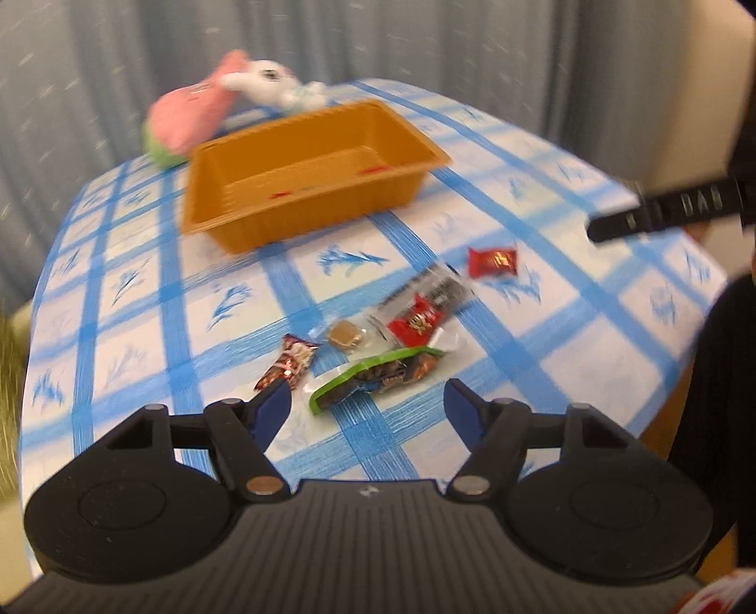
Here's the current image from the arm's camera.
Operator: With axes x forward, y left, z up, give the vector in centimetres that goes from the camera to the caramel.
Robot: (26.4, 1.8, -2.6)
Operator: Can you work out the 3D position of the red candy relative to the camera? Please use x forward, y left, z up and give the numbers in centimetres.
Robot: (29.7, -10.8, 3.1)
